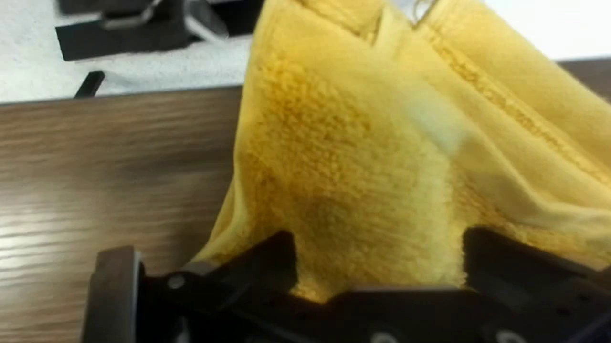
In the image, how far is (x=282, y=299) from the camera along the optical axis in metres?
0.085

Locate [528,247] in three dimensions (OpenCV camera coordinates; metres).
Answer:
(0.069, 0.023, 0.109)

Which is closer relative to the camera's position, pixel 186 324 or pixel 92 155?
pixel 186 324

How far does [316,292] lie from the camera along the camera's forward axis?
0.134m

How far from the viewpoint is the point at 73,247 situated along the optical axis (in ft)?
0.452

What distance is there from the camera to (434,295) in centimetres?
8.6

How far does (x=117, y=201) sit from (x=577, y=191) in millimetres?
166

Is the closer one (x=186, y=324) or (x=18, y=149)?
(x=186, y=324)

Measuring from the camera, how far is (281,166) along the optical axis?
0.416ft

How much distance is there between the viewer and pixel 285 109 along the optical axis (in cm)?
12.4

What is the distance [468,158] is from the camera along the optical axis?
0.124 metres

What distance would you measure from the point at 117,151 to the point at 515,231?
149mm

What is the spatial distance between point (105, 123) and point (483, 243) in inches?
5.56

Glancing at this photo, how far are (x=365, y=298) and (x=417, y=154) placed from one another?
0.059 metres

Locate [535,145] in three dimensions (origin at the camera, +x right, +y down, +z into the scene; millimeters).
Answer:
(79, -9, 120)

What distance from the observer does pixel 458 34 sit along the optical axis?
0.397ft

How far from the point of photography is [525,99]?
0.122 m

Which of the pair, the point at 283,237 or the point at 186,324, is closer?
the point at 186,324

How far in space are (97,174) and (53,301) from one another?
5.8 centimetres

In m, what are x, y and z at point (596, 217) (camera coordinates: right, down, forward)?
(0.100, 0.016, 0.120)

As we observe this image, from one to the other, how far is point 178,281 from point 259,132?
5.6cm
